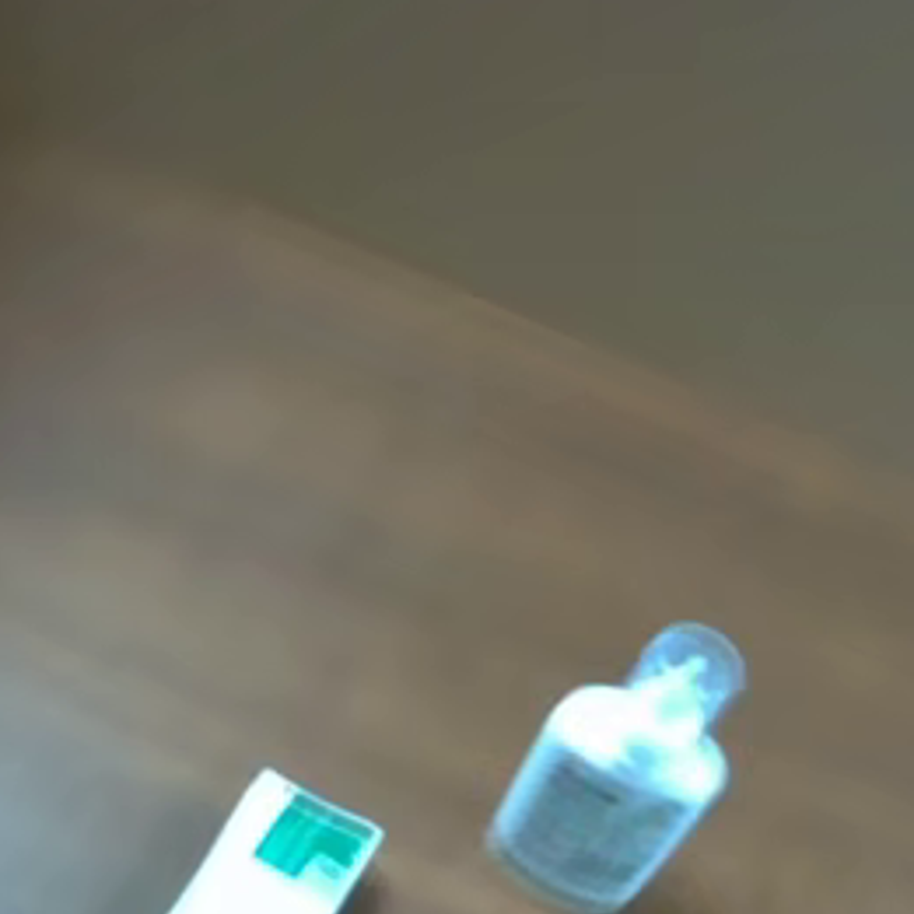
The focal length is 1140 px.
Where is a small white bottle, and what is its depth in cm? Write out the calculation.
Pixel: (625, 772)
Edges: (557, 705), (697, 817)
Size in the image = sqrt((697 - 557)^2 + (817 - 705)^2) = 179 px
Actual size: about 6.1 cm
Depth = focal length * actual size / size in the image = 1140 * 6.1 / 179 = 38.8 cm
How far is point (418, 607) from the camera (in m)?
0.52
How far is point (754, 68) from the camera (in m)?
0.55
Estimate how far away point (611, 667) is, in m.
0.53
